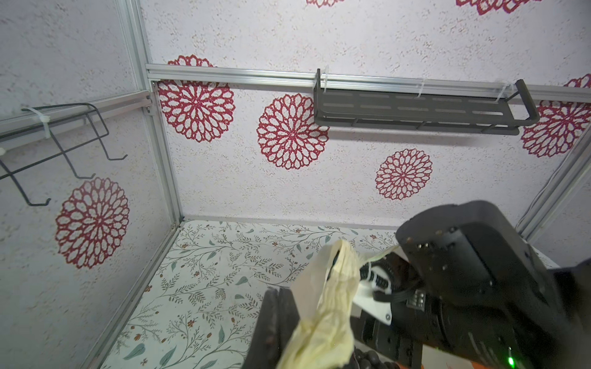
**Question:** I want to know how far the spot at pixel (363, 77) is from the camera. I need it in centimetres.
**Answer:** 49.6 centimetres

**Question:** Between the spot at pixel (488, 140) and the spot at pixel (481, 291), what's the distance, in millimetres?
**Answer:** 685 millimetres

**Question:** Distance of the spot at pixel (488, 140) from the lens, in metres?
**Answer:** 0.594 metres

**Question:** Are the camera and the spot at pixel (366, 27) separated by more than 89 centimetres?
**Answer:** nope

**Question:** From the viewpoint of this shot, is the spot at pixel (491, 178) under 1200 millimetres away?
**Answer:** yep

